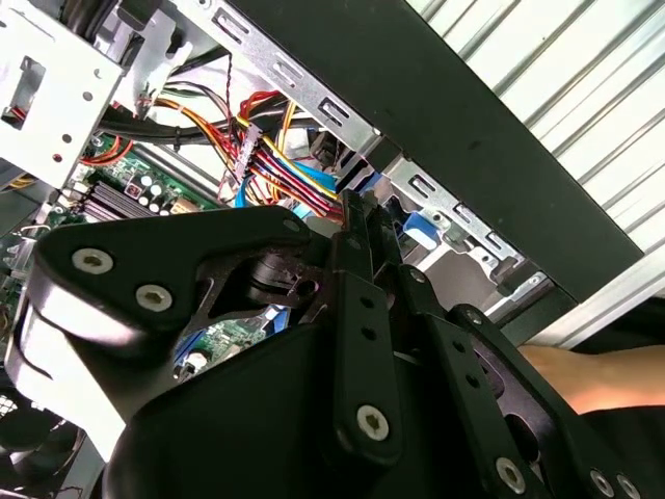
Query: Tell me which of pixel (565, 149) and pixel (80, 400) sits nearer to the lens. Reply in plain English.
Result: Looks like pixel (80, 400).
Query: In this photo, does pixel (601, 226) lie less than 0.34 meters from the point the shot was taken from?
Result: yes
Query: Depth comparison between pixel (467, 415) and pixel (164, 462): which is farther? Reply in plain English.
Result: Pixel (467, 415) is the farther one.
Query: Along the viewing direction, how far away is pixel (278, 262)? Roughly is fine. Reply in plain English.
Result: 0.11 meters from the camera.
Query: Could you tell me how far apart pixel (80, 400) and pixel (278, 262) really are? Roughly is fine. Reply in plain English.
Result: ~0.05 meters
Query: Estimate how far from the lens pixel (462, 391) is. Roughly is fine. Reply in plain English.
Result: I'd say 0.08 meters.
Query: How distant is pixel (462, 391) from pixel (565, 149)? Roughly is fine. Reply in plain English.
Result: ~0.33 meters
